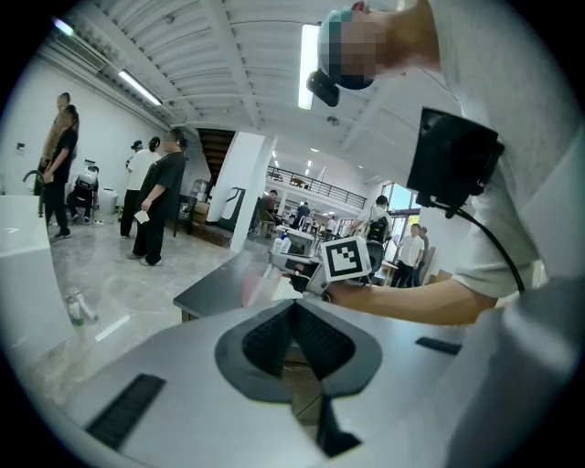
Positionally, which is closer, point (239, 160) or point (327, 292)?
point (327, 292)

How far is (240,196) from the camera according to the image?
2.877m

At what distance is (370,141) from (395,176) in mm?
974

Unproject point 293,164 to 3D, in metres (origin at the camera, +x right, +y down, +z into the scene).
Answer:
(0.012, -1.893, 3.472)

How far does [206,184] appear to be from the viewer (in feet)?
10.112

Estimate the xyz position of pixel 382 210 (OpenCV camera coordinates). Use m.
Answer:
(1.393, -0.369, 1.923)

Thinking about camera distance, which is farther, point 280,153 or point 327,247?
point 280,153

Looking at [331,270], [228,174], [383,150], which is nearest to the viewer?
[331,270]

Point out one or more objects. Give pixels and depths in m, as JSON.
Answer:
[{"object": "cup", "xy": [257, 288], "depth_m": 0.287}]

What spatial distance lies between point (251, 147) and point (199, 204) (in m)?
1.696

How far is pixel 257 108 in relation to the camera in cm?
211.8

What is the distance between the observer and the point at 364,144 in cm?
208.7

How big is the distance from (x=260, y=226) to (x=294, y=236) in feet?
4.175

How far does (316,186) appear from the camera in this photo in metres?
3.527

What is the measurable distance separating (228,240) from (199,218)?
86.7 centimetres

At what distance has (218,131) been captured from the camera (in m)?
2.843

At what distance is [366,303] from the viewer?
215mm

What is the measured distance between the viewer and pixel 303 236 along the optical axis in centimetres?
228.6
